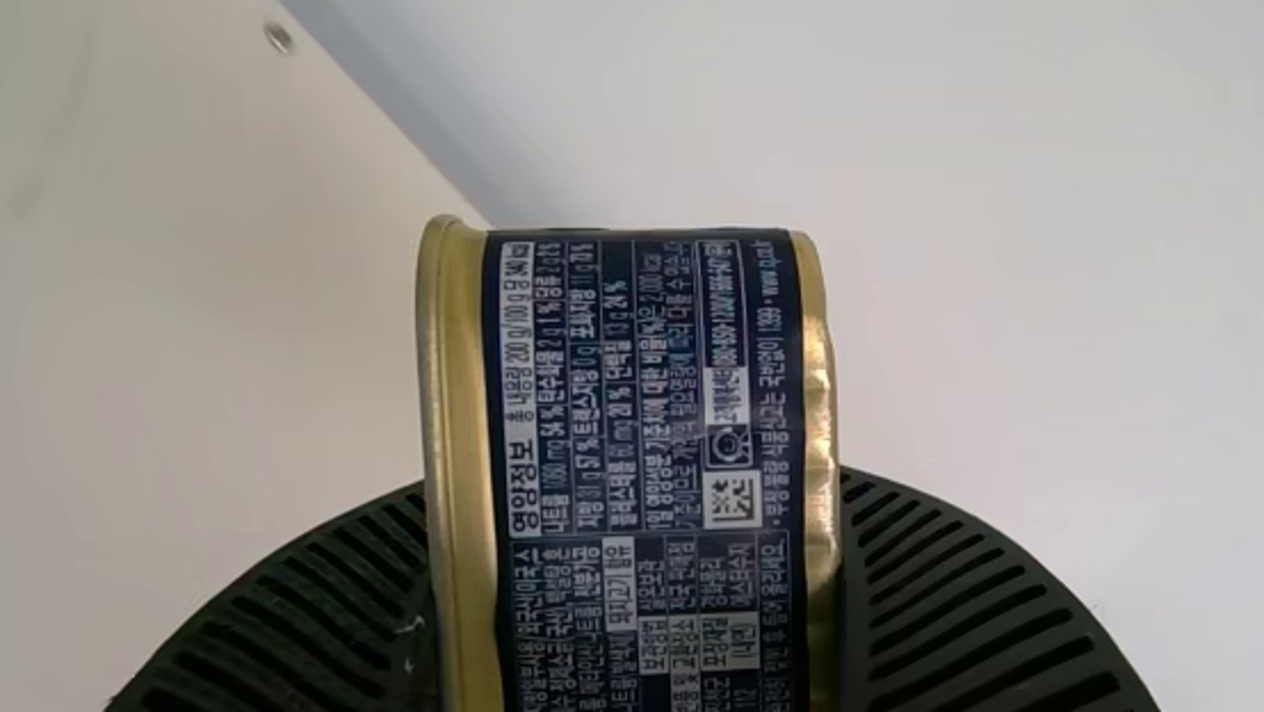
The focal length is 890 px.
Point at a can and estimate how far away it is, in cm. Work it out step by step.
Location: (630, 386)
Endpoints: (434, 582), (837, 559)
Span in pixels = √((837 - 434)² + (582 - 559)²) = 404 px
Real span ≈ 4.7 cm
Distance from the camera = focal length × real span / span in pixels = 890 × 4.7 / 404 = 10.4 cm
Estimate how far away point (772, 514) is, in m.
0.105
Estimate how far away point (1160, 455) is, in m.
0.685
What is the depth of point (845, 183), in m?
0.561
